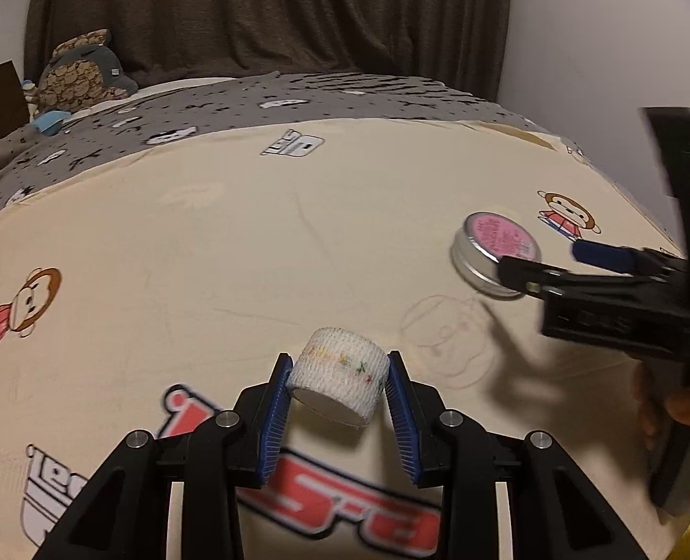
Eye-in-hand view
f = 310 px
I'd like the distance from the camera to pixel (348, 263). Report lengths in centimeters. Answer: 20.7
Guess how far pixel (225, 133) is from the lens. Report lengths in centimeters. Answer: 38.1
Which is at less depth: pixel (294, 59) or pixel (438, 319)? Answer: pixel (438, 319)
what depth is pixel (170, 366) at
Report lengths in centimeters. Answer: 14.2
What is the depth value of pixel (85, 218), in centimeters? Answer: 24.6
